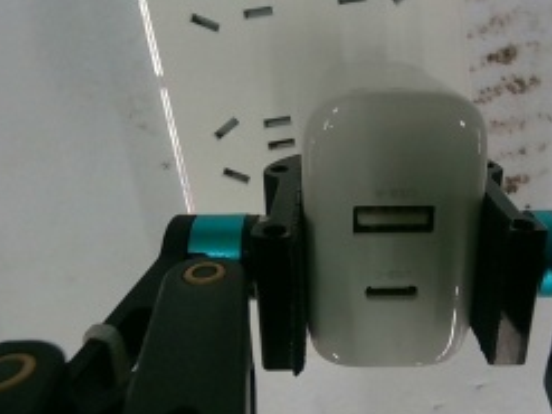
Q: farther from camera: the white charger block or the white power strip?
A: The white power strip.
Q: How wide does the white charger block measure? Roughly is fine.
A: Approx. 32 millimeters.
